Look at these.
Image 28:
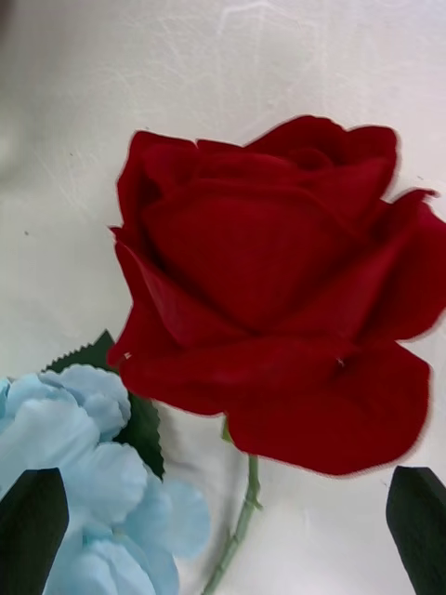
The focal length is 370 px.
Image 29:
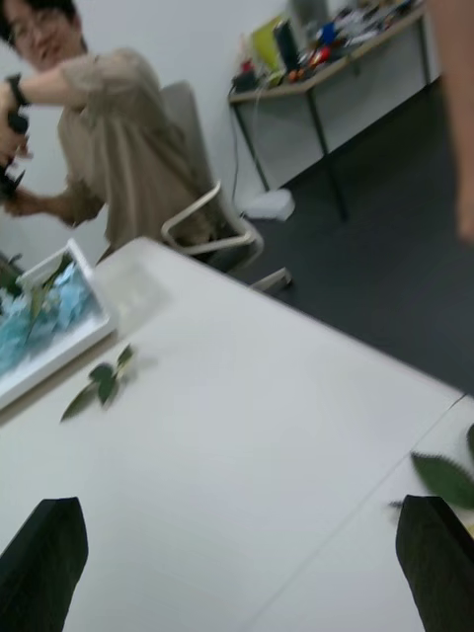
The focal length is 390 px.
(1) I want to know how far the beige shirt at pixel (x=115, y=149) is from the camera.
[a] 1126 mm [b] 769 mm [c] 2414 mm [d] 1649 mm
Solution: [a] 1126 mm
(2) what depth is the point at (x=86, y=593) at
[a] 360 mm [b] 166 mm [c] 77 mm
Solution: [a] 360 mm
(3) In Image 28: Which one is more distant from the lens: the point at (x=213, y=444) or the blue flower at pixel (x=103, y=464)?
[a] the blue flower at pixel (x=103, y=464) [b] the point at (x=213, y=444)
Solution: [b] the point at (x=213, y=444)
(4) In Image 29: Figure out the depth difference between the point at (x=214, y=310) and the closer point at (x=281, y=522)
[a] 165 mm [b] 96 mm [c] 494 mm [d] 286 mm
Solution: [d] 286 mm
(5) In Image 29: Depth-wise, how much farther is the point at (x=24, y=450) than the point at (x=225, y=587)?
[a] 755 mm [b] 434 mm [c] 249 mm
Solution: [c] 249 mm
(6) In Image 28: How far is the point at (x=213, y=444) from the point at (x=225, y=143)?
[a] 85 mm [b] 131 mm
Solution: [b] 131 mm
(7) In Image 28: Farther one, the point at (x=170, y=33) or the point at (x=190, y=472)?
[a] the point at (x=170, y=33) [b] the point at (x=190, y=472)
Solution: [b] the point at (x=190, y=472)
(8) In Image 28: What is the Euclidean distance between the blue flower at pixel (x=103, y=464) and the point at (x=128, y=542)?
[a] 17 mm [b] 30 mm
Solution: [b] 30 mm
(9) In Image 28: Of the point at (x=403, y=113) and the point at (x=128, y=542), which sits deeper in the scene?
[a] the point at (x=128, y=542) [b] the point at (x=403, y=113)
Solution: [a] the point at (x=128, y=542)
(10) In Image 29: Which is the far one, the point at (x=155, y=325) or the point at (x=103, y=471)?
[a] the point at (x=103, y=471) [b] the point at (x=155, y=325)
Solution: [b] the point at (x=155, y=325)
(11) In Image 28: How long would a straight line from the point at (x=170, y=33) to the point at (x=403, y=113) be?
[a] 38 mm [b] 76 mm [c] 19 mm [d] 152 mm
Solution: [b] 76 mm
